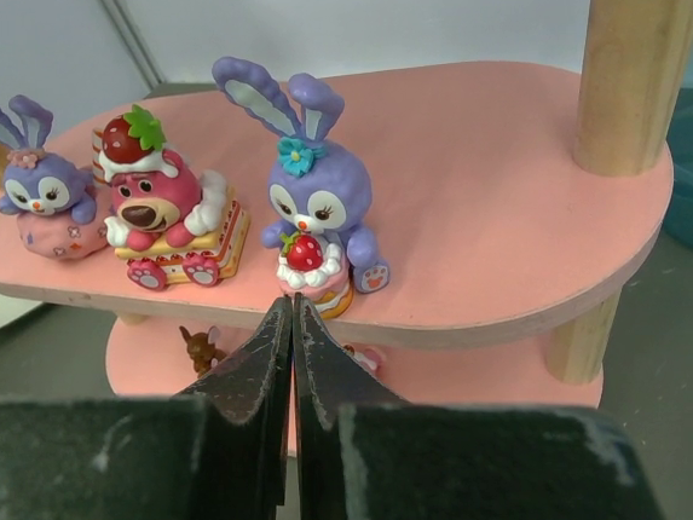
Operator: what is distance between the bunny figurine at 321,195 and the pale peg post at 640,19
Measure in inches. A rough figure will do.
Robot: 4 in
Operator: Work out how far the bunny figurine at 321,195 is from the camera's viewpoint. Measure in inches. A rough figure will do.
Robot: 6 in
